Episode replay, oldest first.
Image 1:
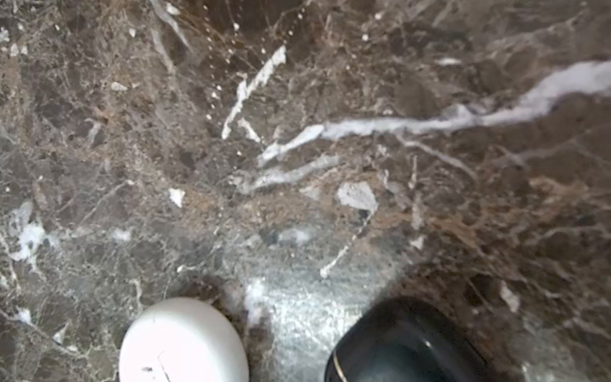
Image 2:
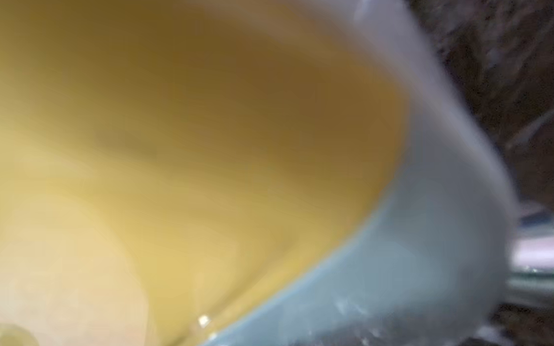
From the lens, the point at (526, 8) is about 0.127 metres away.
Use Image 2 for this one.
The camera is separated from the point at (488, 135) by 0.127 metres.
